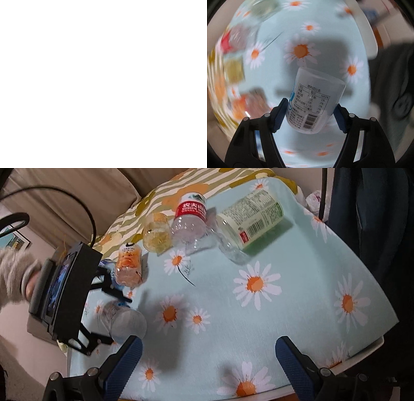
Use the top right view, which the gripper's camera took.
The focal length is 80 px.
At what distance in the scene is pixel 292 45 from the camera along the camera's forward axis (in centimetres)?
13.7

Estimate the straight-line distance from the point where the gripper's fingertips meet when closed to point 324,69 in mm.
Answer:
59

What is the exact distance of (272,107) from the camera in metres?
0.148

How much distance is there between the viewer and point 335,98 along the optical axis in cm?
8.1

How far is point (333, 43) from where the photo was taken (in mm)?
135

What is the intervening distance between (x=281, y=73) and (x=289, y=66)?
0.066 feet

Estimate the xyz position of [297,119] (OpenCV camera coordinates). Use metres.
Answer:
(-0.014, 0.049, 0.086)

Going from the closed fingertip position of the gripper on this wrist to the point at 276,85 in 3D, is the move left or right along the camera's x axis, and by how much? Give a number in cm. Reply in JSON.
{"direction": "left", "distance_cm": 6.3}

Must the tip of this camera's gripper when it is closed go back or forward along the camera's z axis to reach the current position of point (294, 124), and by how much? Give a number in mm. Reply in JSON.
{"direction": "back", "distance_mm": 42}

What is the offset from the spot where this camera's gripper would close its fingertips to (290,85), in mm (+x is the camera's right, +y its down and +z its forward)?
(-36, -23, 13)

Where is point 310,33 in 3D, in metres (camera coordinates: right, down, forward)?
(0.001, -0.087, 0.134)

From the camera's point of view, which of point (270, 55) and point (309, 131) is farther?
point (270, 55)

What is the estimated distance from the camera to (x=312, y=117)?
0.269 feet

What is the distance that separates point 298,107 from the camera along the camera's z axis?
83mm

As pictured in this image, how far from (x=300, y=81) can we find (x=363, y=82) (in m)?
0.133

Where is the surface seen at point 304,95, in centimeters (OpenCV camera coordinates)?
(-0.6, 1.7, 8.0)

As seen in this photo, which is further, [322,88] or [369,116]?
[369,116]

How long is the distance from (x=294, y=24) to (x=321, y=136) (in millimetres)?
256

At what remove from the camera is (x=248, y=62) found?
140 mm

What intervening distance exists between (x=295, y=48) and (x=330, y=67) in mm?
73

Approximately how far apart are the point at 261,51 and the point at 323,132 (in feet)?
0.741

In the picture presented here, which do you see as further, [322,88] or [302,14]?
[302,14]

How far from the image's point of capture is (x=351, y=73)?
0.139 m

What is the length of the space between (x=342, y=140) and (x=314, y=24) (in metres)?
0.289

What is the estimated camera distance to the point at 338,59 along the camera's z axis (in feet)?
0.451
